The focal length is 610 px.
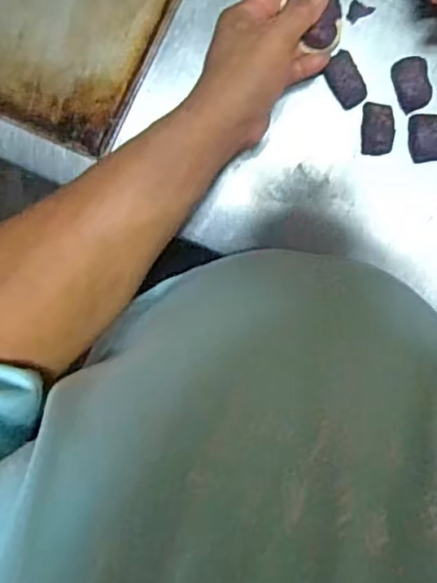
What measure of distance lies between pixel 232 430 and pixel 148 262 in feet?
0.578

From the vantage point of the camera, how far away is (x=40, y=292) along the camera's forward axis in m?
0.379

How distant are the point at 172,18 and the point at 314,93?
0.526ft

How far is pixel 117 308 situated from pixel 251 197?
0.765 ft

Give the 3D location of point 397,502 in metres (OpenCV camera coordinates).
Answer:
(0.069, 0.076, 0.245)

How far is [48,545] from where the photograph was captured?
0.211 m

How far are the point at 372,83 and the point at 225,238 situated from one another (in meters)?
0.213

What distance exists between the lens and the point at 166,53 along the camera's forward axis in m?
0.590

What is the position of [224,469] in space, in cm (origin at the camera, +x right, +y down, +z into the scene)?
(0.4, 6.2, 24.8)

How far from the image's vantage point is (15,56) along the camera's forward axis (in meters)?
0.605

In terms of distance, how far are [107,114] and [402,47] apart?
30.1 cm

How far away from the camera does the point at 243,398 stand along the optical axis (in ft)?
0.974

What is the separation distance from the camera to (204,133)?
0.401m

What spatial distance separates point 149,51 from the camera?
0.590 meters

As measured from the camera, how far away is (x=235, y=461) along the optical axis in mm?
254

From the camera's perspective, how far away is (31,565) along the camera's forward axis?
205mm

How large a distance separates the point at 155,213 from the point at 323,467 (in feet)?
0.681

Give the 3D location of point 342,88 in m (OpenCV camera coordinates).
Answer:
(0.121, -0.200, 0.568)
